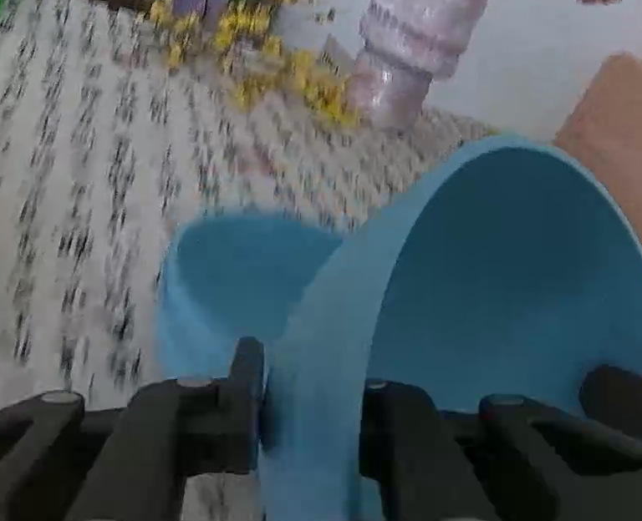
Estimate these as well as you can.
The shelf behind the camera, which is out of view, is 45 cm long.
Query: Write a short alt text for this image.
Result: A gripper holds the rim of a blue cup-like container above a black and white patterned surface.
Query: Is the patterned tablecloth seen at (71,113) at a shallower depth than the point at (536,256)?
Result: No
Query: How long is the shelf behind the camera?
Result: The shelf behind the camera is 45 cm long.
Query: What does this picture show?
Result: Black gripper jaws are grasping the wall of a blue container, with another blue piece beside it, a ridged pale pink object and some small yellow items on a patterned cloth behind.
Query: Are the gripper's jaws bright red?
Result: No, the gripper's jaws are black.
